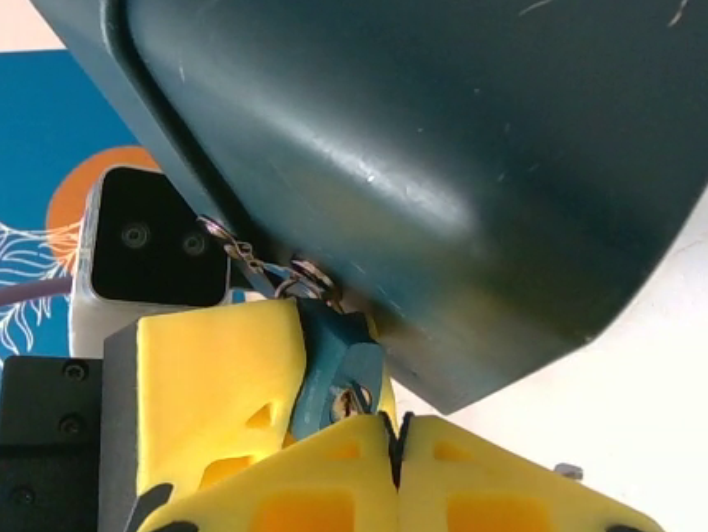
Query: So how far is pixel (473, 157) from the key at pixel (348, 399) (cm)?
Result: 7.0 centimetres
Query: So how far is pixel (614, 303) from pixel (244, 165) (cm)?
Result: 5.3 centimetres
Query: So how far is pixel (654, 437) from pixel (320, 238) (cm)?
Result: 19.9 centimetres
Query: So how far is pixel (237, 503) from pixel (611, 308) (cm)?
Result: 4.3 centimetres
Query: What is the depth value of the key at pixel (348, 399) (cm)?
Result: 11.9 centimetres
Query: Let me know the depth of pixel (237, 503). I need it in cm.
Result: 7.0 centimetres
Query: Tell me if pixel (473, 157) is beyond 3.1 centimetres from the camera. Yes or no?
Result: Yes
